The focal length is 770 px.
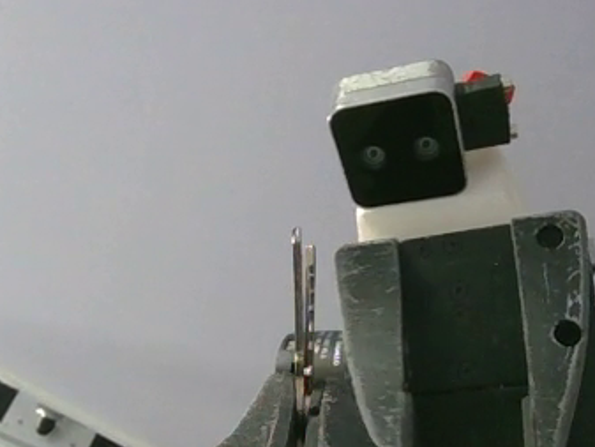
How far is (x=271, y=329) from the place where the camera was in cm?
74.6

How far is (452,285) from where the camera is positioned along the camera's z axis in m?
0.241

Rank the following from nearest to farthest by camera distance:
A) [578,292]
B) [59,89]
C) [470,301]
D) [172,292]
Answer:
[578,292] < [470,301] < [59,89] < [172,292]

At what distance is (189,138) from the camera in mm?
692

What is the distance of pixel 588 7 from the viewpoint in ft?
1.863

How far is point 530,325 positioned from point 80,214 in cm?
61.1

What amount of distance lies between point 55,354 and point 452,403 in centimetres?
68.7

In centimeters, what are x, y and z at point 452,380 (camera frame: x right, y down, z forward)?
(4.8, 4.9, 23.2)

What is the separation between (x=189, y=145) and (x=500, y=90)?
479 millimetres

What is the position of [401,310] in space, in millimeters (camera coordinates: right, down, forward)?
(32, 27, 232)

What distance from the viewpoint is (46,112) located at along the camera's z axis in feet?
2.371

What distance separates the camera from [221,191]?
27.70 inches

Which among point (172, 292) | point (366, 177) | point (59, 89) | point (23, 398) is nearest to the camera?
point (366, 177)

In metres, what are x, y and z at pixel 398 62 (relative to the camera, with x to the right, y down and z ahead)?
(0.081, -0.126, 0.617)

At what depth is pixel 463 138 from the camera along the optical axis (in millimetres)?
254

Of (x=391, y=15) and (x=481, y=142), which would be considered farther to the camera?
(x=391, y=15)

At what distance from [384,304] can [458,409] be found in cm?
3.9

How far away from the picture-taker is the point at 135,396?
0.827 metres

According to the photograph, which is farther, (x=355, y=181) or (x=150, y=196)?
(x=150, y=196)

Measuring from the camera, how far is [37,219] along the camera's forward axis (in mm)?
774

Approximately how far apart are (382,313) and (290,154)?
44.9cm

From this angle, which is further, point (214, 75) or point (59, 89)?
point (59, 89)

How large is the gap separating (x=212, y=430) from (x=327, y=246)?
0.860 feet
